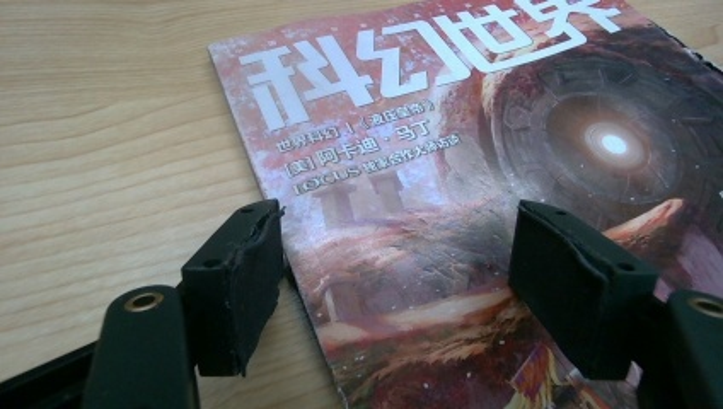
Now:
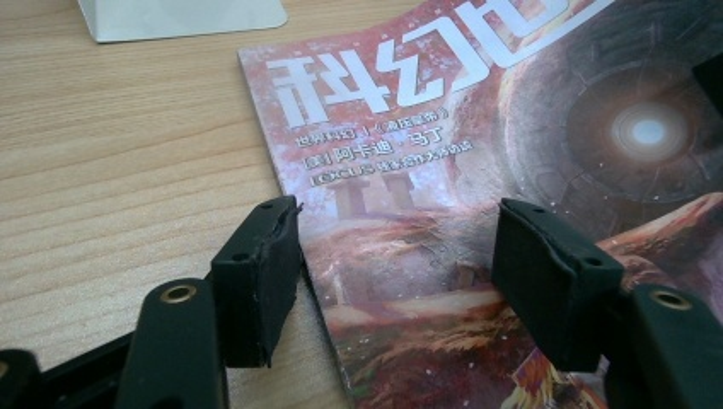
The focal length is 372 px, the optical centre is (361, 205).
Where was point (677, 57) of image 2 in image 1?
moved
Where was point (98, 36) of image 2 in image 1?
out of view
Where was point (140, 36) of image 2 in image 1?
out of view
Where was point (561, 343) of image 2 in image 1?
on the gripper
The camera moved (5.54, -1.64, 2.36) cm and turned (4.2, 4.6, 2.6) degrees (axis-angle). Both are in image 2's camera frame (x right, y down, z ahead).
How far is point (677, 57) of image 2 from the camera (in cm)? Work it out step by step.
Match in image 1: it moved, so can't triangulate
Depth ≈ 11.2 cm
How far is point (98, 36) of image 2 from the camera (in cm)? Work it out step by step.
Match in image 1: out of view, so can't triangulate
Depth ≈ 15.6 cm
